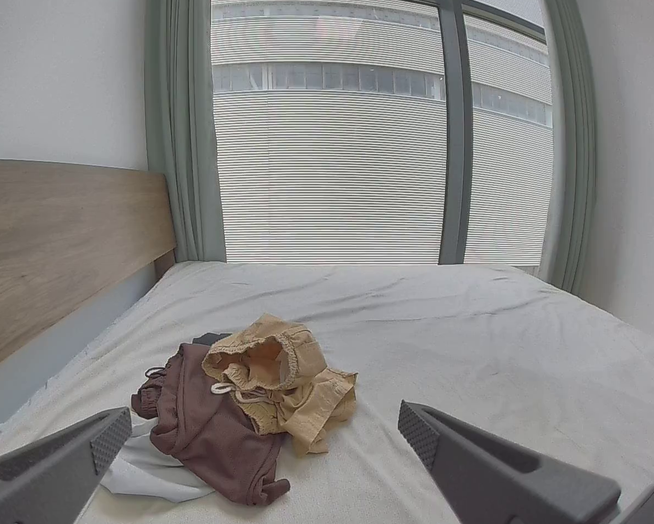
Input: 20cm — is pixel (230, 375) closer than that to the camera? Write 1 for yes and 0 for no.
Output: 0
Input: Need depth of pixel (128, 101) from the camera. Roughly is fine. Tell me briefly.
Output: Pixel (128, 101) is at a depth of 0.95m.
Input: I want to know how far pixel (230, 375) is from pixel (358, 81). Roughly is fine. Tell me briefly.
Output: A straight line from pixel (230, 375) to pixel (358, 81) would be 1.64m long.
